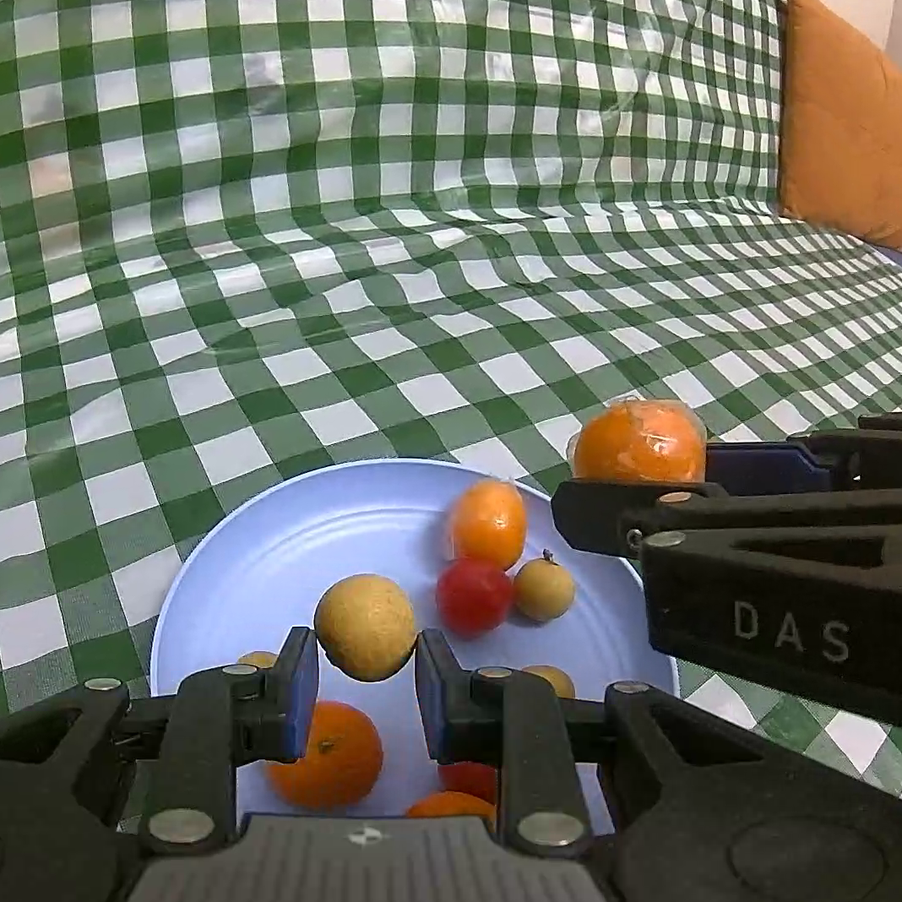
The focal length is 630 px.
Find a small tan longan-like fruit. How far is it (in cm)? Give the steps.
Pixel: (364, 625)
Edge pixels: (347, 577), (388, 678)
Apparent size = √((388 − 347)² + (678 − 577)²) = 109 px
True size ≈ 2.7 cm
Depth = focal length × true size / apparent size = 630 × 2.7 / 109 = 15.6 cm
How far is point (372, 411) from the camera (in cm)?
35.3
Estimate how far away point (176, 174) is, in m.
0.448
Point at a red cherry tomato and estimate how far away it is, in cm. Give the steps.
Pixel: (474, 597)
Edge pixels: (437, 582), (507, 617)
Apparent size = √((507 − 437)² + (617 − 582)²) = 78 px
True size ≈ 3.2 cm
Depth = focal length × true size / apparent size = 630 × 3.2 / 78 = 25.8 cm
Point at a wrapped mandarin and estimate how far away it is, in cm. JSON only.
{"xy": [489, 524], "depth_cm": 26.0}
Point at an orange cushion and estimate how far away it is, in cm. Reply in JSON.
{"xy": [848, 122], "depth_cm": 67.9}
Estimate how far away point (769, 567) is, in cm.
7.4
